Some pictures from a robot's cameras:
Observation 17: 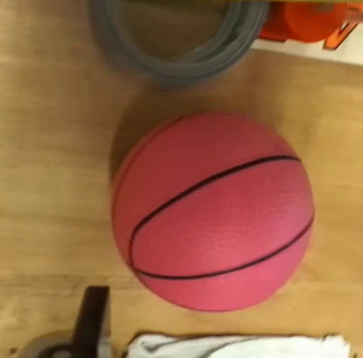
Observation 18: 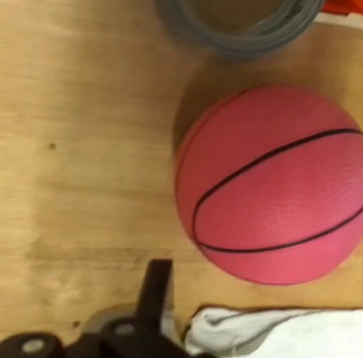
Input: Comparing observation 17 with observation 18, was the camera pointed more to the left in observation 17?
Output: no
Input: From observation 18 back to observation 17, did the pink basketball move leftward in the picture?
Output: yes
